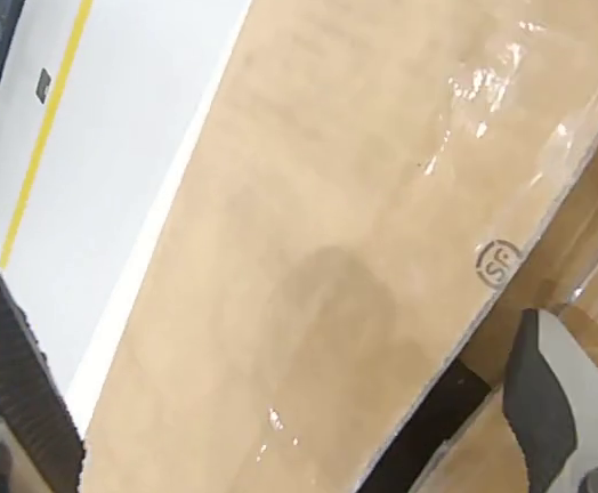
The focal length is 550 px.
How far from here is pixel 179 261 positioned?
19.8cm

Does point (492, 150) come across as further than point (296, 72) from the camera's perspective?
No

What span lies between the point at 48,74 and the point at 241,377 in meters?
2.398

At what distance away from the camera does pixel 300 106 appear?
6.48 inches

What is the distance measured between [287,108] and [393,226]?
5.6 cm

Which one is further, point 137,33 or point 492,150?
point 137,33

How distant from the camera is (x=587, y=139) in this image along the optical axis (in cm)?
11.1

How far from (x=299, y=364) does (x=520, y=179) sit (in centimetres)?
7.2

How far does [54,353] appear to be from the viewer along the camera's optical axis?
6.660 feet

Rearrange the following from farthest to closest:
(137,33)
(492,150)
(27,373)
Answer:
(137,33) → (492,150) → (27,373)

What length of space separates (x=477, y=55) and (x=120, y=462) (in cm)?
19.4

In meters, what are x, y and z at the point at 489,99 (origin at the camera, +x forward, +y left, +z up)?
(0.126, -0.043, 0.033)

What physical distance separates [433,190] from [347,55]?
0.048 metres

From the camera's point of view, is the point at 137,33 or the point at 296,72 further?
the point at 137,33

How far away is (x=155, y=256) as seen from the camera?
0.209 m

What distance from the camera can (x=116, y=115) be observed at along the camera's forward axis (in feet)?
5.963

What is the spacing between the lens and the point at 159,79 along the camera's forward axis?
166.5 centimetres

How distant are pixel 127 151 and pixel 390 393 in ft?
5.790

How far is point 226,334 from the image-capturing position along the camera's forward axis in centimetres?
17.1

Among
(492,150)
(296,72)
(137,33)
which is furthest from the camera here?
(137,33)

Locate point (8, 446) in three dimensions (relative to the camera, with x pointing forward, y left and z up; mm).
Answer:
(85, 48, -33)

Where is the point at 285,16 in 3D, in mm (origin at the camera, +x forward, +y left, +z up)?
(171, 4, 70)

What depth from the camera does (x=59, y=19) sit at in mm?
2179
